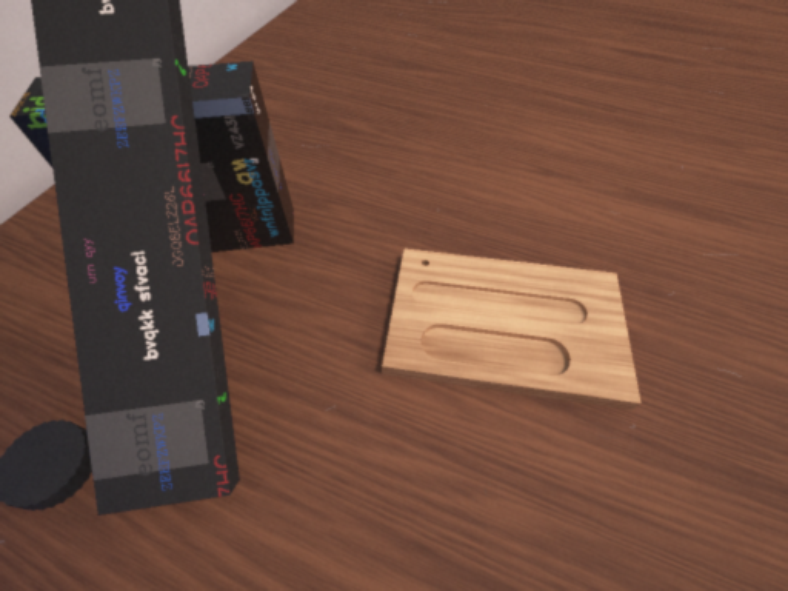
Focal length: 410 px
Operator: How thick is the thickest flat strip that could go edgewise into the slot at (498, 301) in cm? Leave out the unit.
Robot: 2.0
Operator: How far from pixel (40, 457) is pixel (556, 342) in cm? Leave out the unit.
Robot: 28.8
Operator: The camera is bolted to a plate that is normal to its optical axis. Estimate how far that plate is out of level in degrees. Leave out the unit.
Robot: 35
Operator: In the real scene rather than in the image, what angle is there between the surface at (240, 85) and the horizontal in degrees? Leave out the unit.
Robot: 0
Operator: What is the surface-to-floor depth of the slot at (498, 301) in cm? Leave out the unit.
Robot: 0.4
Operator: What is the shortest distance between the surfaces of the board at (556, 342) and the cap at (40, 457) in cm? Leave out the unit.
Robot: 16.0
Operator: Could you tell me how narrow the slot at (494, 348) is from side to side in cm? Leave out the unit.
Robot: 2.5
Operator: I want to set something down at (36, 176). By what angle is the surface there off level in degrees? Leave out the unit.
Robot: 90
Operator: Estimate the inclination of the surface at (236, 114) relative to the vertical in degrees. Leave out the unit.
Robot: 0
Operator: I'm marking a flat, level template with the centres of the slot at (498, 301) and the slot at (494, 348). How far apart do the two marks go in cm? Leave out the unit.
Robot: 3.4
